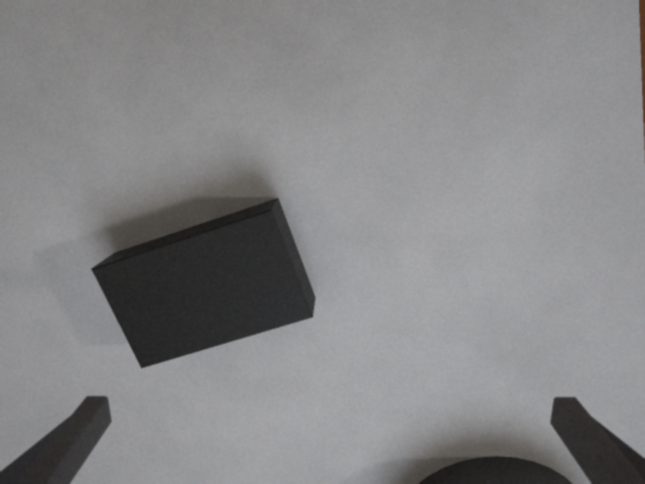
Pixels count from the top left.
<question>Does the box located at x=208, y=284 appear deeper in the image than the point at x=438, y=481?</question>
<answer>No</answer>
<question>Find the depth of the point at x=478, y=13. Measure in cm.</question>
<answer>17.1 cm</answer>
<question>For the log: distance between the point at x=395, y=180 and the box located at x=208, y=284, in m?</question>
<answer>0.083 m</answer>
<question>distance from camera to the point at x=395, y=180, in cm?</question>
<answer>18.9 cm</answer>
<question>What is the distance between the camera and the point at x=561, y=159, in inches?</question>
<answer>7.3 in</answer>
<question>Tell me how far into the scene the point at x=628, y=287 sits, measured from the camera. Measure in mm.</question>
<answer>198 mm</answer>
